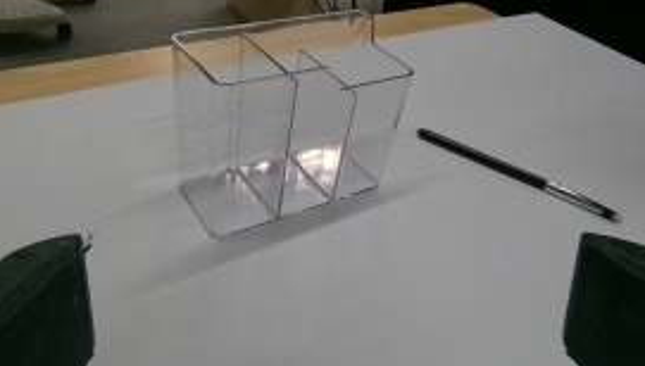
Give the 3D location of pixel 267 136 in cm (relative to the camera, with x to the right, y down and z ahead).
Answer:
(-2.9, -2.4, 27.3)

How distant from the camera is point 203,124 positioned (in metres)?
0.261

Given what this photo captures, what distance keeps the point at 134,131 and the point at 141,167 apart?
0.144 feet

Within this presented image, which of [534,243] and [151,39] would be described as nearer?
[534,243]

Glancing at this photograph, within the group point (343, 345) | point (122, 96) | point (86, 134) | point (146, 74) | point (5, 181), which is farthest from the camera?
point (146, 74)

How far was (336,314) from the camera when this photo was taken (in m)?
0.270

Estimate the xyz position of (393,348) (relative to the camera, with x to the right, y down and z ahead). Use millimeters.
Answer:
(36, 84, 259)

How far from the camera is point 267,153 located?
280mm

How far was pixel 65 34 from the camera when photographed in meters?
1.775

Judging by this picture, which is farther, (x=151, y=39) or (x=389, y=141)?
(x=151, y=39)

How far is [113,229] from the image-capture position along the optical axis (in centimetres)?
29.2

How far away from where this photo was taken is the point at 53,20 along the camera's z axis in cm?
169.5

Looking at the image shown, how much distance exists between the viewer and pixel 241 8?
7.089ft

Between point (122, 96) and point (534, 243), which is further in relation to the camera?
point (122, 96)

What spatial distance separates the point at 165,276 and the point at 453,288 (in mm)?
162

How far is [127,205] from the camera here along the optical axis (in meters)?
0.309

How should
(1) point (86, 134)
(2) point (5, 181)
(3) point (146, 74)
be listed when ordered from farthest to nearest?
(3) point (146, 74) → (1) point (86, 134) → (2) point (5, 181)

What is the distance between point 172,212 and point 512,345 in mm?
206

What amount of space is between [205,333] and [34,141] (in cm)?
20.2

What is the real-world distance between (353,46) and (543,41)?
37.8 centimetres

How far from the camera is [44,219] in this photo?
0.946 feet

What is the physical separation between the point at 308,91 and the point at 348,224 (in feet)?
0.317

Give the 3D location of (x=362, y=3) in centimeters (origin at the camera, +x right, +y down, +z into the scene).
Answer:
(15.7, -72.4, 217.6)
